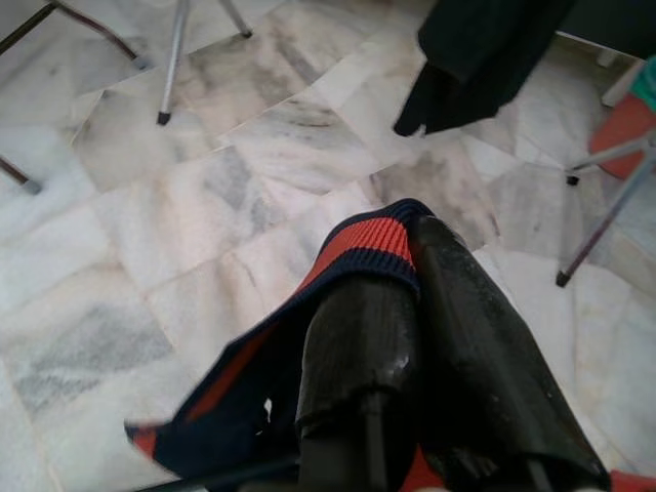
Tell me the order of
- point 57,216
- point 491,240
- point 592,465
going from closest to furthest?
1. point 592,465
2. point 57,216
3. point 491,240

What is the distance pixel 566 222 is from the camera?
1110 millimetres

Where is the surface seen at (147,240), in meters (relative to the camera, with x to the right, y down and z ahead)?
(-0.391, -0.003, 0.888)

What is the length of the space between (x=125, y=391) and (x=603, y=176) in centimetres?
135.6

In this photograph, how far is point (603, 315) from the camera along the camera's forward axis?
0.984 m

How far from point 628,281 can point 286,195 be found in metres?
0.889

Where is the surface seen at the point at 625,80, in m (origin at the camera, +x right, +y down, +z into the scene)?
(0.932, -0.507, 1.302)

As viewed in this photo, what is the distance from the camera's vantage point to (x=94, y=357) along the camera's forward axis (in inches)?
30.11

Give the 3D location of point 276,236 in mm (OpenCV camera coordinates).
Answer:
(-120, -12, 943)

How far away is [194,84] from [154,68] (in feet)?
0.400

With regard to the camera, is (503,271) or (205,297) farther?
(503,271)

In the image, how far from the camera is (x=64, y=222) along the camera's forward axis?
87.7 centimetres

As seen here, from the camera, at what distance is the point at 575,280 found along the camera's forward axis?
102.1cm

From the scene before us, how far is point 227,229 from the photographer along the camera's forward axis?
3.056ft

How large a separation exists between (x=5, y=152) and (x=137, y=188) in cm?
30.5

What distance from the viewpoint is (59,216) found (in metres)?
0.882

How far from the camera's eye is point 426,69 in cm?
86.3

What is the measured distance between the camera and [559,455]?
0.211 ft

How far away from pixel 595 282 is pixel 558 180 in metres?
0.317

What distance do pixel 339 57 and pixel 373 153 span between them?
394 millimetres

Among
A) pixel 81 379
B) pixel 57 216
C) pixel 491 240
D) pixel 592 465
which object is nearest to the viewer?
pixel 592 465

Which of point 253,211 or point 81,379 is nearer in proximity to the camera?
point 81,379

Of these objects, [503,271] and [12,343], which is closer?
[12,343]
